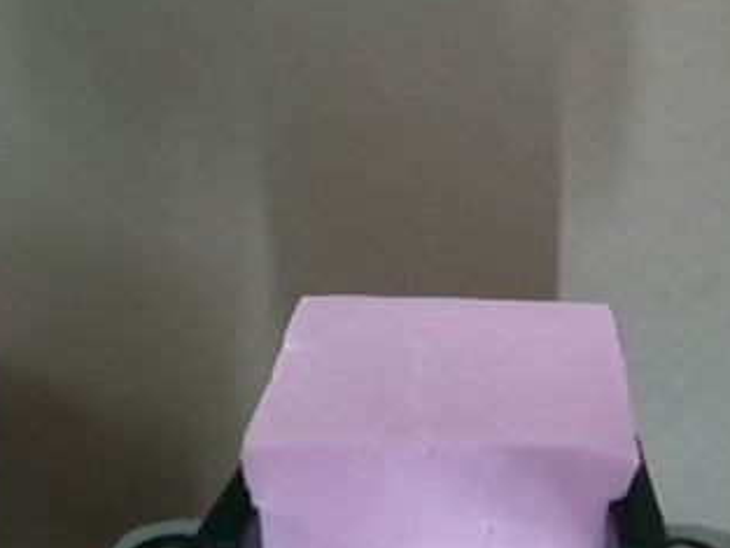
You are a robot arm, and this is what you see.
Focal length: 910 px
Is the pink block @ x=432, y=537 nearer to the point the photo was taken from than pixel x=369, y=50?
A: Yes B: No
A

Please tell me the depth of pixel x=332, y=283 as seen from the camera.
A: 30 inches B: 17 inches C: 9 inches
C

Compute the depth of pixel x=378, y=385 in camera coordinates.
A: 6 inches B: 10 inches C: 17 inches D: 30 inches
A

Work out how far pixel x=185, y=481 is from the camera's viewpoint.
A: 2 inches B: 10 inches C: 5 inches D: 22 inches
B

